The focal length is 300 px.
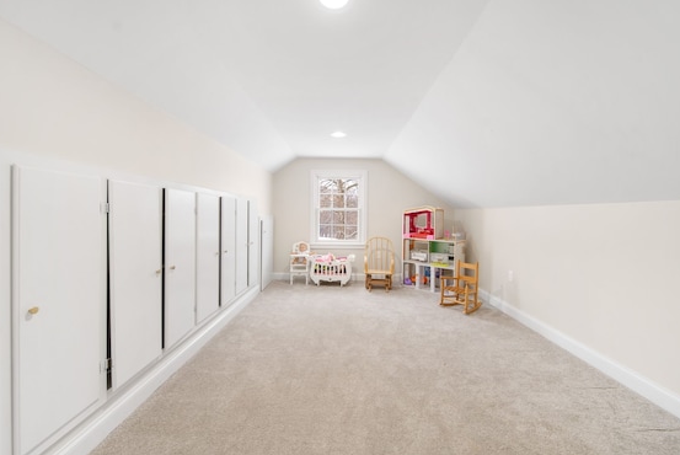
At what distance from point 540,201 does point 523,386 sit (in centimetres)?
183

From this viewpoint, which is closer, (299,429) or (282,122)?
(299,429)

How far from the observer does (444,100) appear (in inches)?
98.4

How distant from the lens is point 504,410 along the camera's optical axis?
1930mm

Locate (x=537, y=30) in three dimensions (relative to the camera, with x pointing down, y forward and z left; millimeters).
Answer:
(-970, 1443, -971)

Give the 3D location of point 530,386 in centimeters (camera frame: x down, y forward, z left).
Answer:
(113, 219, -136)

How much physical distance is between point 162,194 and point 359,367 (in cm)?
199

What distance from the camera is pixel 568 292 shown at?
280 cm

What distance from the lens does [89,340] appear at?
1.59 m

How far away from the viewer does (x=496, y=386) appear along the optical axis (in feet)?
7.20

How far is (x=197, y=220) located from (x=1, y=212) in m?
1.51

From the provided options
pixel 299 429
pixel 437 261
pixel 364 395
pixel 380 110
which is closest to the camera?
pixel 299 429

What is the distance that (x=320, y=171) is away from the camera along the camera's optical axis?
5.79 metres

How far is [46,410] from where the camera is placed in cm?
136

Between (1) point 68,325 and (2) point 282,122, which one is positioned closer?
(1) point 68,325

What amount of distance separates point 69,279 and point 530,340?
142 inches

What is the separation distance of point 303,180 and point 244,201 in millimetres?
2042

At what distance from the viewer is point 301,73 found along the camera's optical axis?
2.25 meters

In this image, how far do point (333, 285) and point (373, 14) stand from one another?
4.35 m

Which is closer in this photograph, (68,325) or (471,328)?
(68,325)

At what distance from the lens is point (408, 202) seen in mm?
5770

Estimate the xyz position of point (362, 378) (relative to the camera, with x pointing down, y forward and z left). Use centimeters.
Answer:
(112, 231, -17)

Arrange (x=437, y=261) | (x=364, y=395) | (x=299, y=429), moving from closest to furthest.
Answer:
1. (x=299, y=429)
2. (x=364, y=395)
3. (x=437, y=261)
